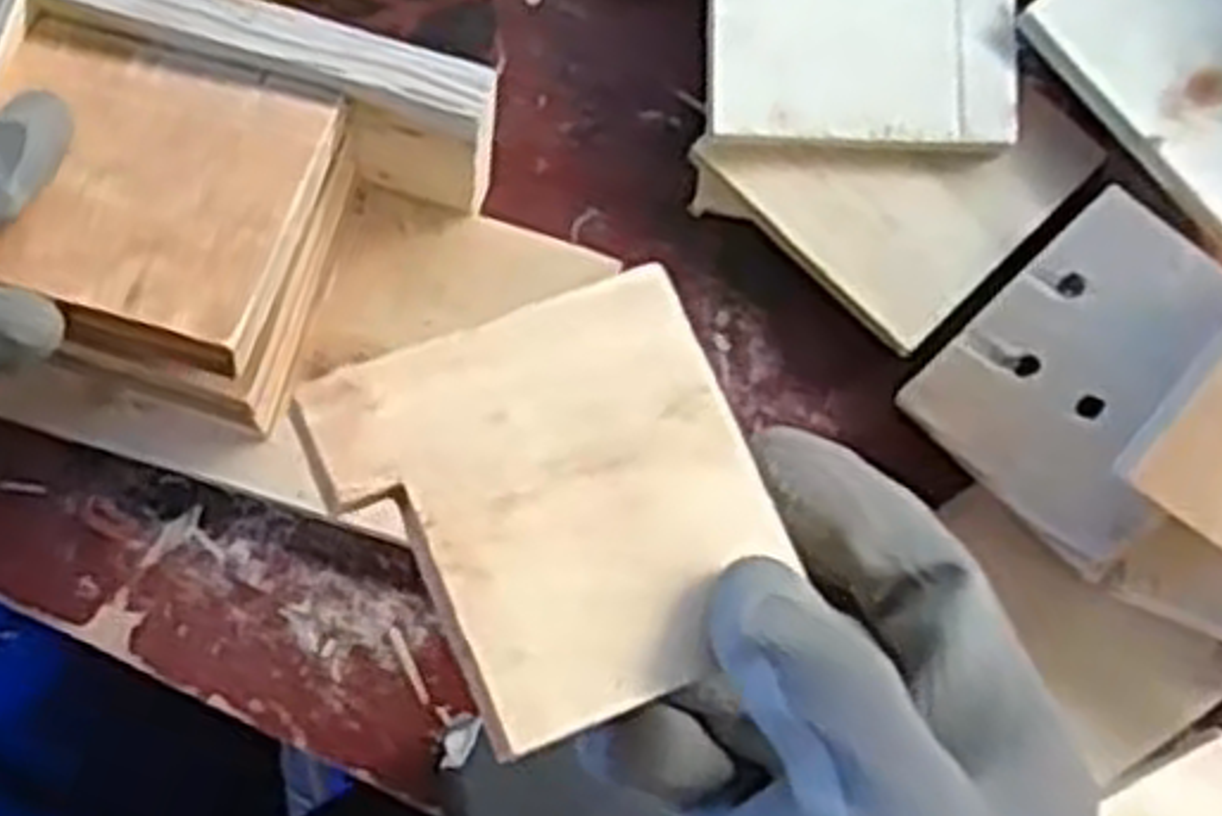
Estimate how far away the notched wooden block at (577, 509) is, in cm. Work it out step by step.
Edge pixels: (470, 327), (642, 707)
True size ≈ 8.7 cm
Apparent size = √((642 - 470)² + (707 - 327)²) = 417 px
Focal length ≈ 1590 px
Depth = focal length × true size / apparent size = 1590 × 8.7 / 417 = 33.2 cm
